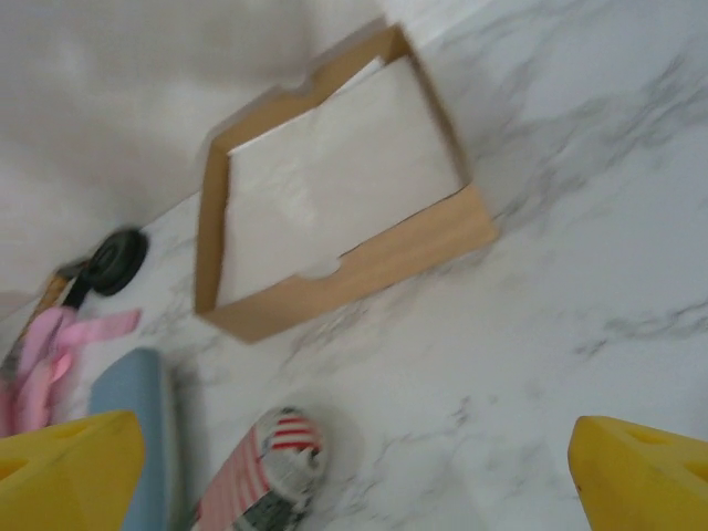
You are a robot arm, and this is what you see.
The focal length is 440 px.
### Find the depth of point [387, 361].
about 28.0 centimeters

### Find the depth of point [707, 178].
about 23.7 centimeters

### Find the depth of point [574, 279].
about 24.6 centimeters

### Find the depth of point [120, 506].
about 8.7 centimeters

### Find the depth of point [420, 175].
about 30.7 centimeters

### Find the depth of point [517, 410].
about 22.8 centimeters

